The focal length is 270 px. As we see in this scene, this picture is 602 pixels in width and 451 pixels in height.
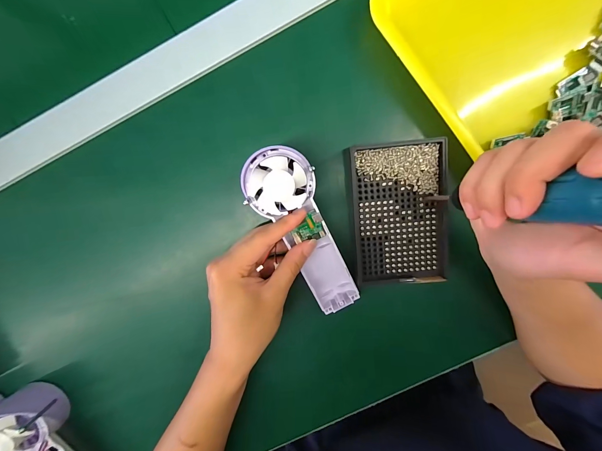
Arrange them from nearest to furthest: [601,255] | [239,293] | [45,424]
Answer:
[601,255] → [239,293] → [45,424]

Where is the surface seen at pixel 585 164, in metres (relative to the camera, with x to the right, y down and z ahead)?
(0.128, -0.028, 0.122)

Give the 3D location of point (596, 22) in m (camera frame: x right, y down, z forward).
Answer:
(0.275, -0.189, 0.252)

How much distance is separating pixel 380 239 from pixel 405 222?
30 millimetres

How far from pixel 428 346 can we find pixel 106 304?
538 mm

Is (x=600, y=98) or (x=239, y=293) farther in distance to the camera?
(x=600, y=98)

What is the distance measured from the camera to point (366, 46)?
0.253 metres

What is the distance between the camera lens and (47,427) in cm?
27.6

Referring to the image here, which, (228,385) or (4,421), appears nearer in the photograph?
(228,385)

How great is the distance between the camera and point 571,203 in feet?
0.437

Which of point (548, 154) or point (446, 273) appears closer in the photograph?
point (548, 154)

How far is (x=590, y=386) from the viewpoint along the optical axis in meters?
0.244

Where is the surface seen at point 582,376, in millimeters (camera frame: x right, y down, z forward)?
(257, 138, 247)

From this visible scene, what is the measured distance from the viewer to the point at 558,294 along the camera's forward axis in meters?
0.231

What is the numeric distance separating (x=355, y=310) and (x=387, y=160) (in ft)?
0.615

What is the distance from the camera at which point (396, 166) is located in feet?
0.846

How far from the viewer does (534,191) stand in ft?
0.468

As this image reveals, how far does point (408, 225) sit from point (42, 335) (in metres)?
0.509

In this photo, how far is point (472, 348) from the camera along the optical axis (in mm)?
313

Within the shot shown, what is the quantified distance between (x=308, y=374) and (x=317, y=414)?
0.045 metres

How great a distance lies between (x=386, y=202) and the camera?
0.266 meters

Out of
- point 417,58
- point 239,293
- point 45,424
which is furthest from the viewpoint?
point 45,424

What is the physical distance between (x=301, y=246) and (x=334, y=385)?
190 mm
